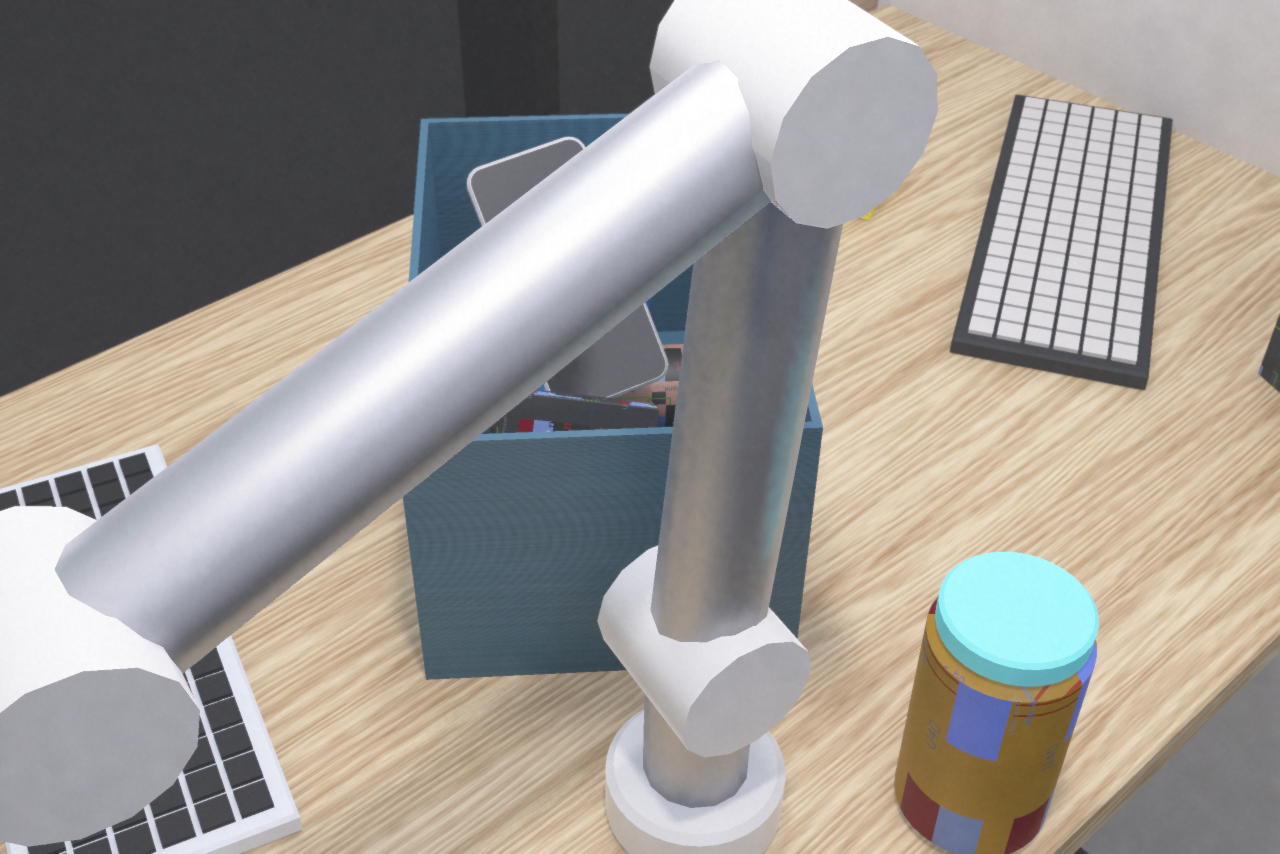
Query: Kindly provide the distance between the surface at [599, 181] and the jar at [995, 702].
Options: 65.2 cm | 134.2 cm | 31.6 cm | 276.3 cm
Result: 31.6 cm
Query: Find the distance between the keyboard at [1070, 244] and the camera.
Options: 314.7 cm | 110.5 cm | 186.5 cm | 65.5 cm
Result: 110.5 cm
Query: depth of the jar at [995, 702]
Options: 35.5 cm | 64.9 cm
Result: 64.9 cm
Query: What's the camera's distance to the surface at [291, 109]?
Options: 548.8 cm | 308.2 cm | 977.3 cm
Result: 308.2 cm
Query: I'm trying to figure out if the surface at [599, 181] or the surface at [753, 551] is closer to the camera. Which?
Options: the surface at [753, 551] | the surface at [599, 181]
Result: the surface at [599, 181]
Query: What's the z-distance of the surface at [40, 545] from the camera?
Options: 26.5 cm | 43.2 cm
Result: 43.2 cm
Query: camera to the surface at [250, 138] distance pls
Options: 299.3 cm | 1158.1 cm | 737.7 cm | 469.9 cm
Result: 299.3 cm
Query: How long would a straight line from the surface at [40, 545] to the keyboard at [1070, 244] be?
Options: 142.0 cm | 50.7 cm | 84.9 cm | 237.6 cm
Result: 84.9 cm
